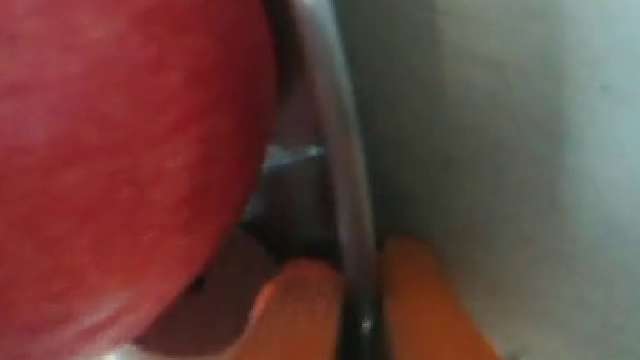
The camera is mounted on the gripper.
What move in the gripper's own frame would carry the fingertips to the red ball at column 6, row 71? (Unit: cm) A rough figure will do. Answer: Left by 3 centimeters, up by 4 centimeters, back by 2 centimeters.
